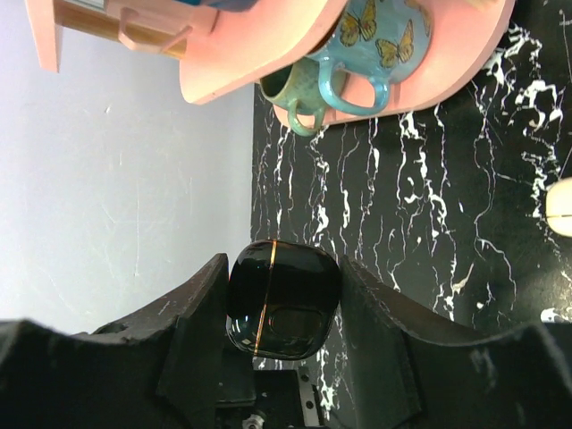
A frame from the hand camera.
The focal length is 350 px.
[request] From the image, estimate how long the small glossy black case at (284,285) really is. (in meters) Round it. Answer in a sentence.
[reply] The true length of the small glossy black case at (284,285), not its pixel size, is 0.05 m.
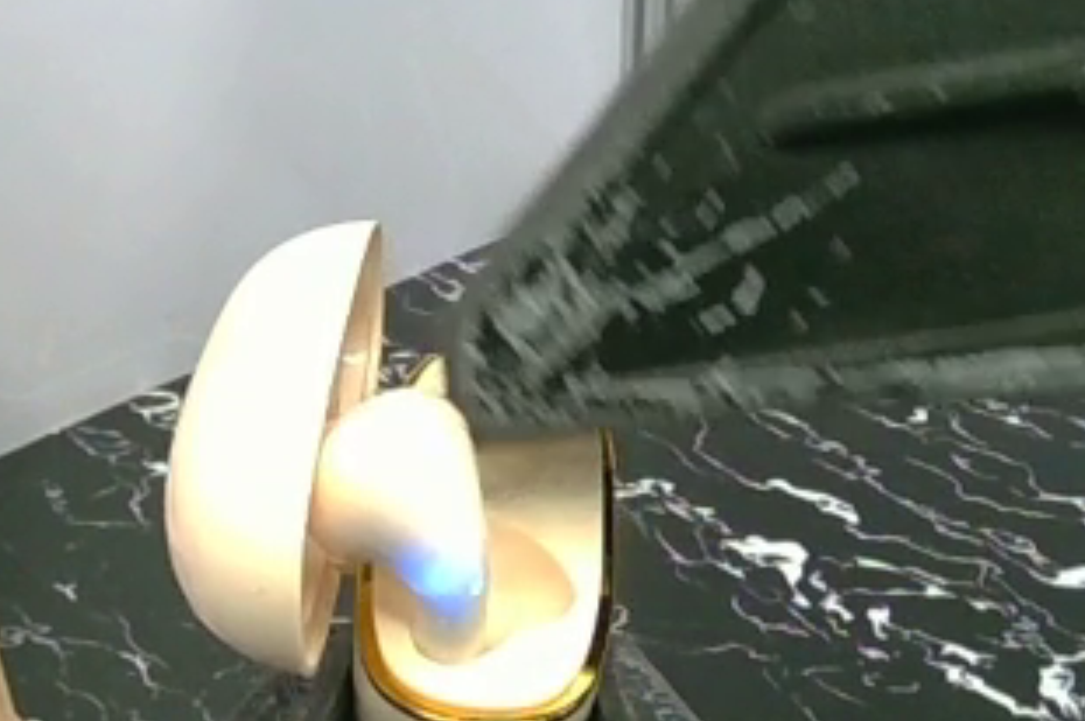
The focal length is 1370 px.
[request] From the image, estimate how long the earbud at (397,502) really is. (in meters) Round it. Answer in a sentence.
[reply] The true length of the earbud at (397,502), not its pixel size, is 0.02 m.
